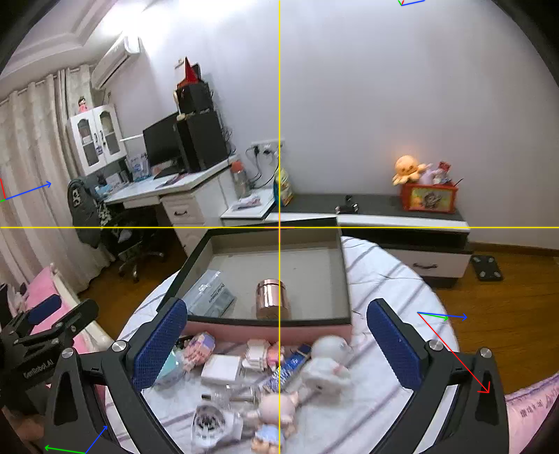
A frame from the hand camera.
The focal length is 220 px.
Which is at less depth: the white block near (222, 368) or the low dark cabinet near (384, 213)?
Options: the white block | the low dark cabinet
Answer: the white block
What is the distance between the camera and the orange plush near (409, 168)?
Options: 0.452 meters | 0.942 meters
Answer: 0.942 meters
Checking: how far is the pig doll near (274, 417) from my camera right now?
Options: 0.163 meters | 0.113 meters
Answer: 0.163 meters
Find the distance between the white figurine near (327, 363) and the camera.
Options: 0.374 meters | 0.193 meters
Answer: 0.193 meters
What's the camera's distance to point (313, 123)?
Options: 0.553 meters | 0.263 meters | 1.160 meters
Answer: 1.160 meters
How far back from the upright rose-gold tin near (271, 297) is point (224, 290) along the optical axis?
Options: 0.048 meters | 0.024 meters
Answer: 0.048 meters
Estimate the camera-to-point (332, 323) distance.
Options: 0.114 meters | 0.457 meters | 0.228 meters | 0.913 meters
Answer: 0.228 meters
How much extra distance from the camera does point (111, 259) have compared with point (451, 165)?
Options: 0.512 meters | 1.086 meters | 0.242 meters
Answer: 1.086 meters
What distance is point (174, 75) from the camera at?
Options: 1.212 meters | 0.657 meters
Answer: 1.212 meters
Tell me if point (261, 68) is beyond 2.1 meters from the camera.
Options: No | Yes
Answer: No
